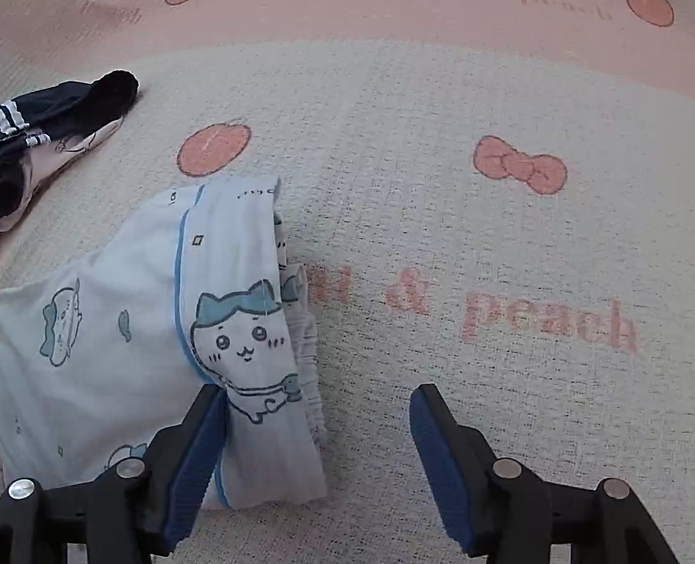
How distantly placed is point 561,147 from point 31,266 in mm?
378

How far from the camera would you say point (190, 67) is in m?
0.32

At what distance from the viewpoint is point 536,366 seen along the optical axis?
147 millimetres

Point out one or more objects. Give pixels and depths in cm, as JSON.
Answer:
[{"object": "garment", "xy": [165, 360], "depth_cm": 12.3}, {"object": "peach-print blanket", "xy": [509, 258], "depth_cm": 17.3}]

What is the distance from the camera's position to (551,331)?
152 millimetres

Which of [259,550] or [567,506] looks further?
[259,550]

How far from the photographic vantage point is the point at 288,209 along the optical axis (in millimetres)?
209

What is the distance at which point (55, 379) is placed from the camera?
5.14 inches

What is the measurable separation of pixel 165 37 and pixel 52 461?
460 mm

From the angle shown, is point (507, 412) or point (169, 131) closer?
point (507, 412)

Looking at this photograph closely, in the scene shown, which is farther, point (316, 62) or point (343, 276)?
point (316, 62)

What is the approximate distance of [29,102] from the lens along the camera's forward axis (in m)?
0.25

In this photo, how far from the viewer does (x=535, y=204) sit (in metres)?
0.18

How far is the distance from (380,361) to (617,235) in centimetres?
14.1

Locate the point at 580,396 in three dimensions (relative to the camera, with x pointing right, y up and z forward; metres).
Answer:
(0.097, -0.046, 0.137)

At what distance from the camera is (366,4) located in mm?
316

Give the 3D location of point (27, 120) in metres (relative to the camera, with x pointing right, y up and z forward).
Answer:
(-0.279, 0.149, 0.241)
